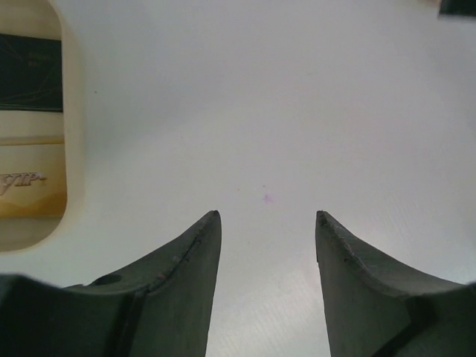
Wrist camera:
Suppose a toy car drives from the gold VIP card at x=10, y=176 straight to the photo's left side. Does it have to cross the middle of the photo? no
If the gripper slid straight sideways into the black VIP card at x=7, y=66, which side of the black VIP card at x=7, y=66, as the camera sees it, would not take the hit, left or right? left
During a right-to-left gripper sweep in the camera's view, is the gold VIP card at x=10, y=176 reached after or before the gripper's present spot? after
